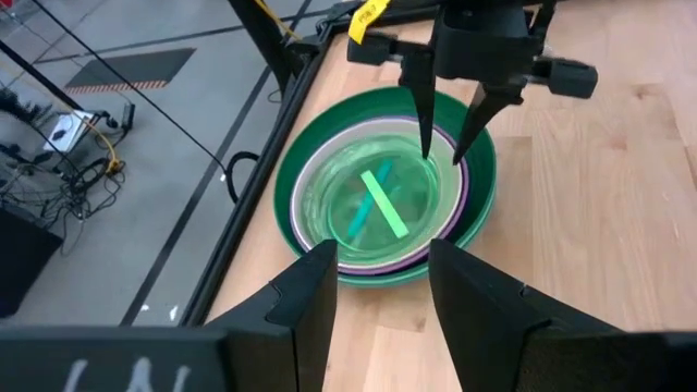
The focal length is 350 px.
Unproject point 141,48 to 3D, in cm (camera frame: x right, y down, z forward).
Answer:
(-198.1, -142.4, 328.9)

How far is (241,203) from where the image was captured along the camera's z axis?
0.49 meters

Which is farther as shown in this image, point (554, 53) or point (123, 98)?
point (123, 98)

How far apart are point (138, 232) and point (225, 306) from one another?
1740 millimetres

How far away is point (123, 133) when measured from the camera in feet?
8.10

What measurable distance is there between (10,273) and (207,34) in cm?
224.6

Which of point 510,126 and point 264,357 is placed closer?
point 264,357

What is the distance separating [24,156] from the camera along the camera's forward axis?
7.717 ft

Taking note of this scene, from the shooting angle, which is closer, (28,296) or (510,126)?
(510,126)

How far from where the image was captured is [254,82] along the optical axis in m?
2.34

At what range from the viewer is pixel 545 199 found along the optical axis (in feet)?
1.23

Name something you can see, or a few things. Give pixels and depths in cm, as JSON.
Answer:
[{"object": "dark green plate", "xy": [291, 179], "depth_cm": 44.3}]

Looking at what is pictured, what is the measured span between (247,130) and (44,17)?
164.77 inches

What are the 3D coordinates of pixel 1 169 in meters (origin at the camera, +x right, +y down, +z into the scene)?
(-2.295, -0.198, 2.293)

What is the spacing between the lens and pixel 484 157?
370 millimetres

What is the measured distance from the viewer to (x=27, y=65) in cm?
243.1

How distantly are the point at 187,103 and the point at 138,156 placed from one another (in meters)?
0.49

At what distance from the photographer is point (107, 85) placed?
302.6 cm
